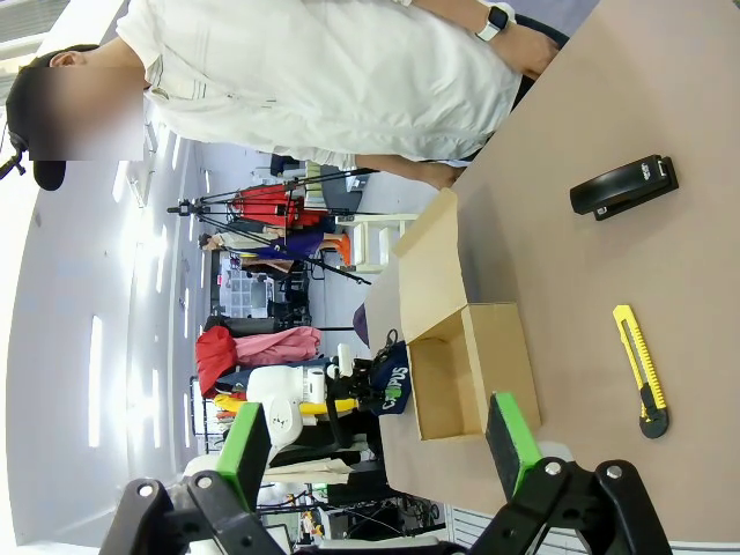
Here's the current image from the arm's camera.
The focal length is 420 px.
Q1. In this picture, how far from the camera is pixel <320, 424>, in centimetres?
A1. Its depth is about 204.2 centimetres.

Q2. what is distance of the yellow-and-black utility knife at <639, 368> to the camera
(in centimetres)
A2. Close to 36.5 centimetres.

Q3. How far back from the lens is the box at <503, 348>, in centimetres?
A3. Maybe 54.9 centimetres.

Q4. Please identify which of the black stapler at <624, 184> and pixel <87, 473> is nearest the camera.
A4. Going with the black stapler at <624, 184>.

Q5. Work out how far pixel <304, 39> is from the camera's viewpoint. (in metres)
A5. About 0.526 metres from the camera.

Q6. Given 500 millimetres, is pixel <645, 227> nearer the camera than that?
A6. yep

